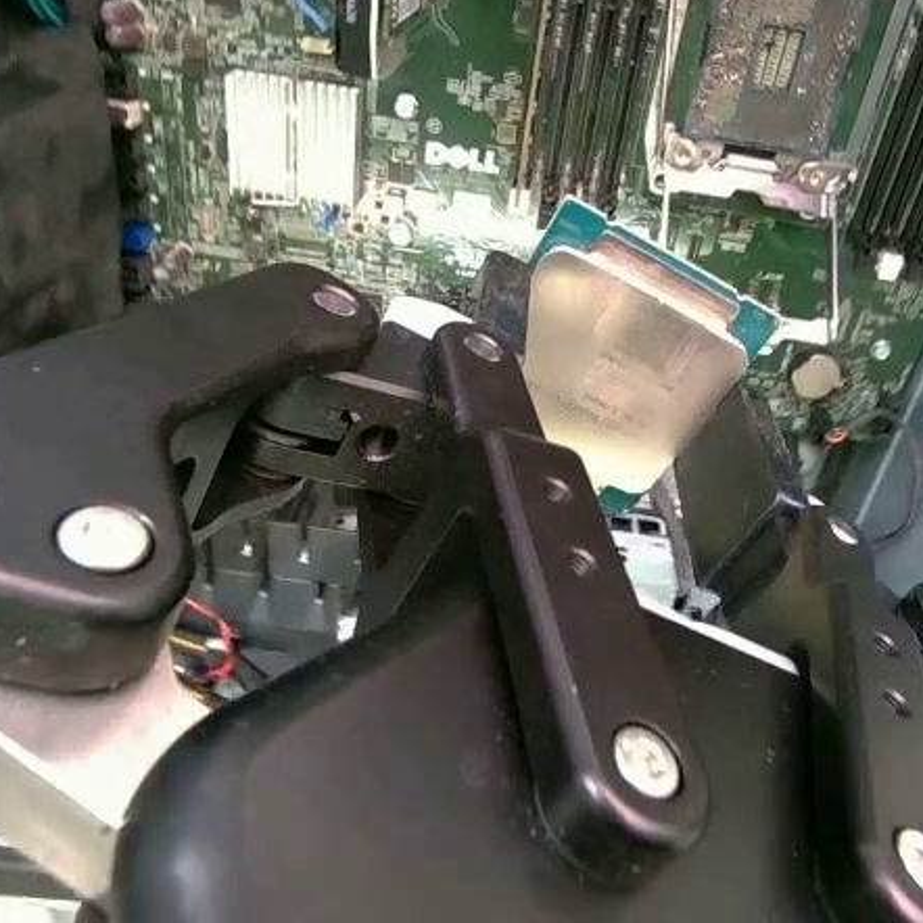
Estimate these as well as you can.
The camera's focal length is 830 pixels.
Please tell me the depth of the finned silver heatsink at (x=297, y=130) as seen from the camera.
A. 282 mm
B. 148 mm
A
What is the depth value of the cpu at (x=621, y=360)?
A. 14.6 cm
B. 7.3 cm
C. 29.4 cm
A
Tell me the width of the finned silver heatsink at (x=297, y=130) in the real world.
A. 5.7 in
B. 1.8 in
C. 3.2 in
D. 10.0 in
B
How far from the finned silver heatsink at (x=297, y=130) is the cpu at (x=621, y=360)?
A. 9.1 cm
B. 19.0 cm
B
